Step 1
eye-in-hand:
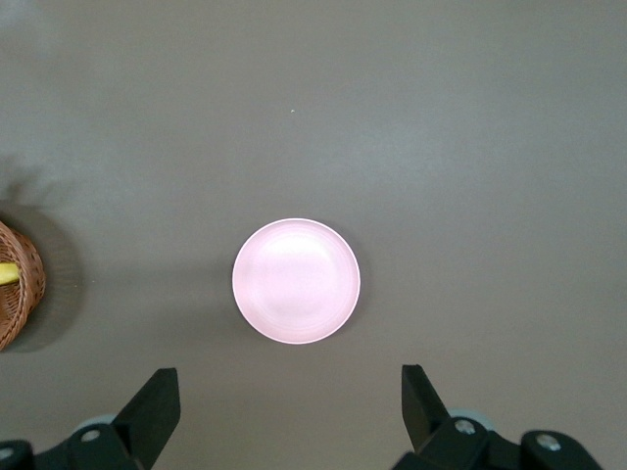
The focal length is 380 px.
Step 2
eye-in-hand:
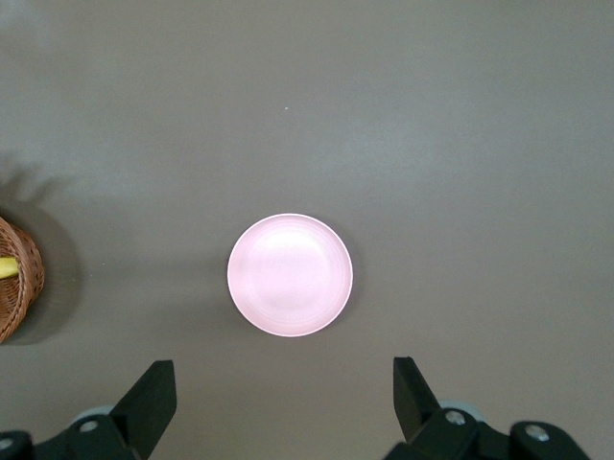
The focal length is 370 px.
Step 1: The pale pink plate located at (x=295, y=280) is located 435 mm from the end effector's fingertips.
